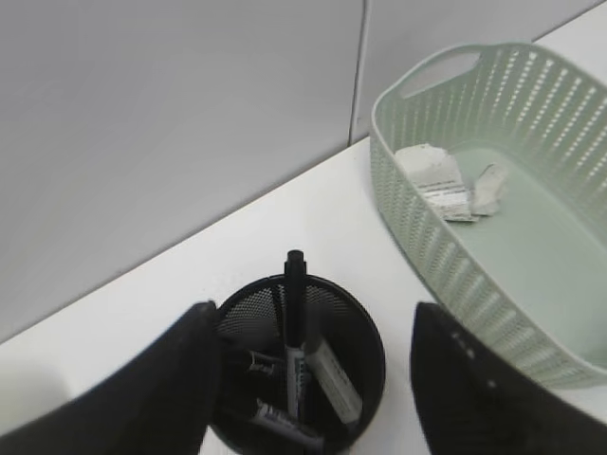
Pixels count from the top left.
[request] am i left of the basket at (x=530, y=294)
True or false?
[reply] True
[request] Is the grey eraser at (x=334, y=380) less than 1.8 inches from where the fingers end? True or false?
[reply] False
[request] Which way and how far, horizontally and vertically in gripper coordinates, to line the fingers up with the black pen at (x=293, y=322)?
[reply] Left 0.8 centimeters, down 4.9 centimeters
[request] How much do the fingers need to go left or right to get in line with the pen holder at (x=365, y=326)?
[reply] Right 2.5 centimeters
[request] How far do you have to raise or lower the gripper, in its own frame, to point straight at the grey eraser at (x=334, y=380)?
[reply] Down 6.5 centimeters
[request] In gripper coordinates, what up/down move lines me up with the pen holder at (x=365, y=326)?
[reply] Down 4.8 centimeters
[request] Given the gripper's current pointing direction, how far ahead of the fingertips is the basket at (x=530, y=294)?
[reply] 18.0 centimeters
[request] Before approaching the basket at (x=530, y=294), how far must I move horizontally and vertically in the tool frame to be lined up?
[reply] Right 15.0 centimeters, down 9.2 centimeters
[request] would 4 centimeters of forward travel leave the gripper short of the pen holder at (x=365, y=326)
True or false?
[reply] True
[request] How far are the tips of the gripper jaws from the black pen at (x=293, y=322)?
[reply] 9.6 centimeters
